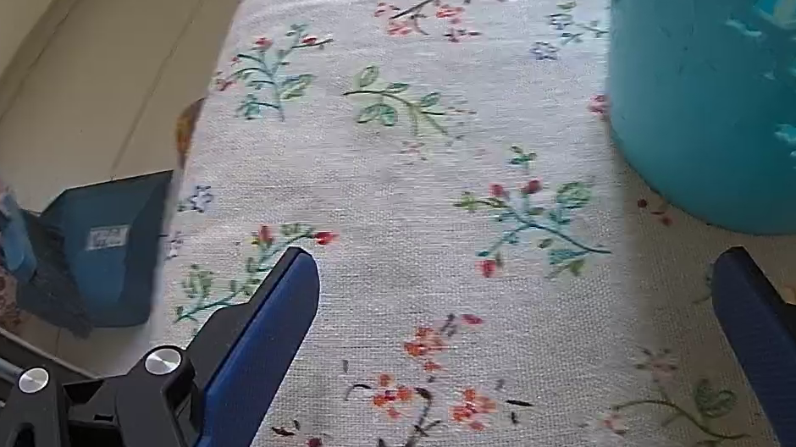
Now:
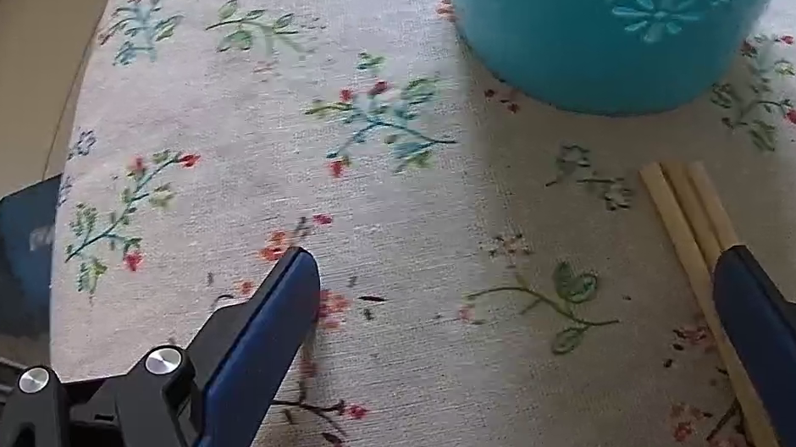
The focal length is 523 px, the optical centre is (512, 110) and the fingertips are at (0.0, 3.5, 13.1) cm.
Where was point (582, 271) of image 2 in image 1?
[721, 388]
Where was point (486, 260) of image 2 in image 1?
[633, 373]
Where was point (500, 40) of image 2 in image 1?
[662, 155]
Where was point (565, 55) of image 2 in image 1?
[730, 181]
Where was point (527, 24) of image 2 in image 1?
[698, 148]
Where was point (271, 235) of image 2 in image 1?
[416, 330]
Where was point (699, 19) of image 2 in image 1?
out of view
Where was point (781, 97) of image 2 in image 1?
out of view
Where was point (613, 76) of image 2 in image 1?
[769, 203]
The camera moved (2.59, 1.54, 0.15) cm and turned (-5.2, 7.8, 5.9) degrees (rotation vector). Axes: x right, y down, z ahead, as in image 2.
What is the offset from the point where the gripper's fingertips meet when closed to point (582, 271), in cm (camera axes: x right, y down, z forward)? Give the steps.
In image 1: (721, 388)
Lens distortion: too large to triangulate
Depth by eye ~ 12.1 cm
Right of the camera ~ 1.7 cm
Down from the camera ~ 3.9 cm
From the fingertips = (right, down, depth) - fingertips = (1.7, 3.9, 12.1) - (0.0, 3.5, 13.1) = (1.7, 0.4, -1.0) cm
Between the fingers? yes
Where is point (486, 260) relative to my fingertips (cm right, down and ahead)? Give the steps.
In image 1: (633, 373)
Lens distortion: too large to triangulate
Depth by eye ~ 12.1 cm
Right of the camera = (x - centre x) * depth / focal length = (486 - 512) * 12.1 / 523 = -0.6 cm
Down from the camera = (y - centre y) * depth / focal length = (260 - 110) * 12.1 / 523 = 3.5 cm
From the fingertips = (right, down, depth) - fingertips = (-0.6, 3.5, 12.1) - (0.0, 3.5, 13.1) = (-0.6, 0.0, -1.0) cm
Between the fingers? yes
